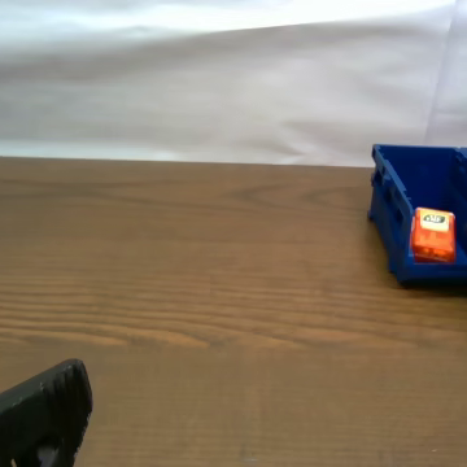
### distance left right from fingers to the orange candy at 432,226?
Right: 12 cm.

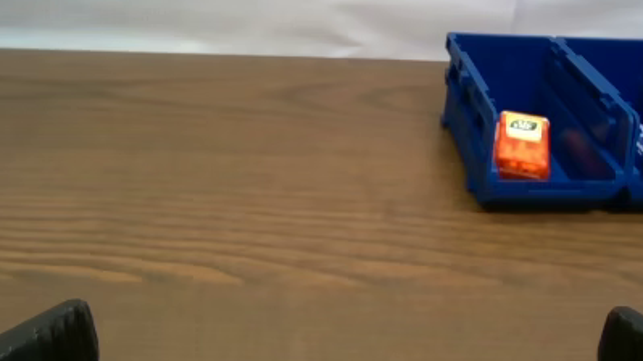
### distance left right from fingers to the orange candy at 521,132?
Right: 12 cm.

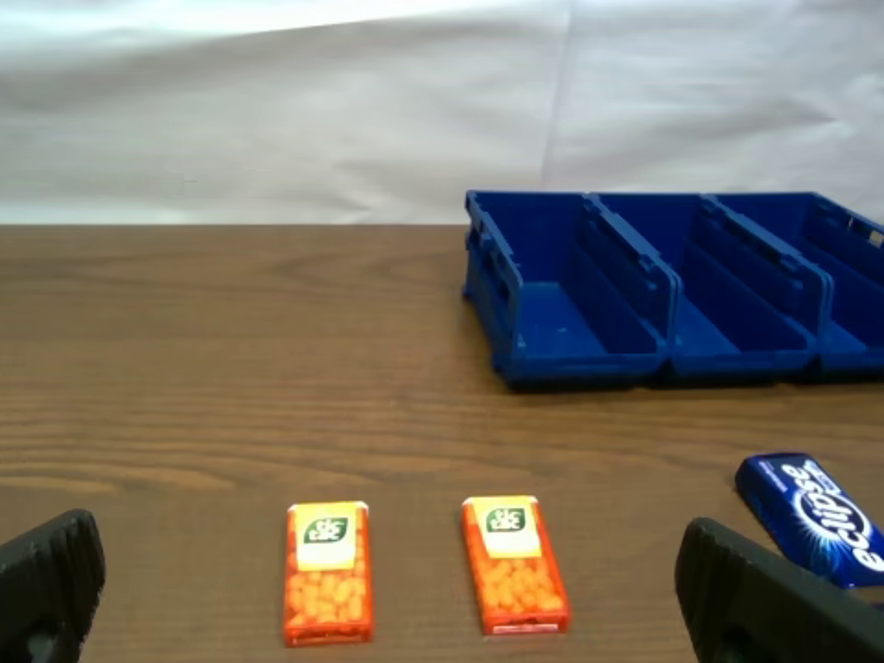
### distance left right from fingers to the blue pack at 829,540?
Right: 20 cm.

